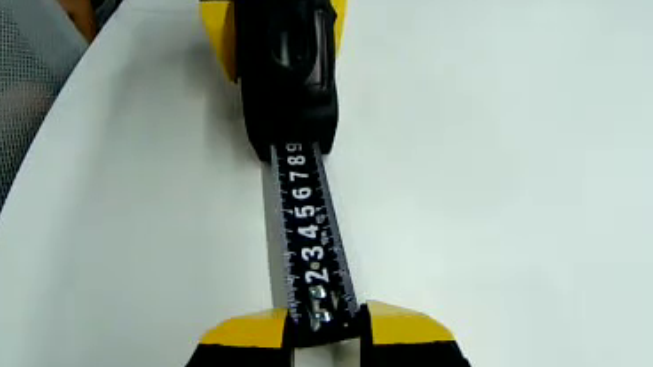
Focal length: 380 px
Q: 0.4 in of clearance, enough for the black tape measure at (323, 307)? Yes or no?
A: no
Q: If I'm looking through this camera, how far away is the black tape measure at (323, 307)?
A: roughly 11.6 cm
